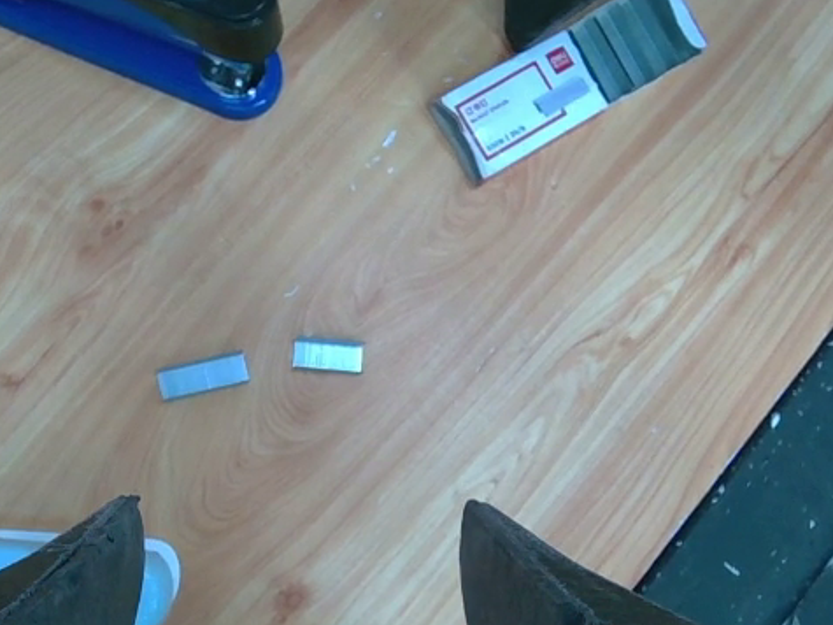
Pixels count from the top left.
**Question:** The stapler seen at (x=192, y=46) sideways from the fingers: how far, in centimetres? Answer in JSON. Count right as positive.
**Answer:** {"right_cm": -4.3}

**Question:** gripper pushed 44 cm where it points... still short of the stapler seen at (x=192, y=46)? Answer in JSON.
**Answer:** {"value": false}

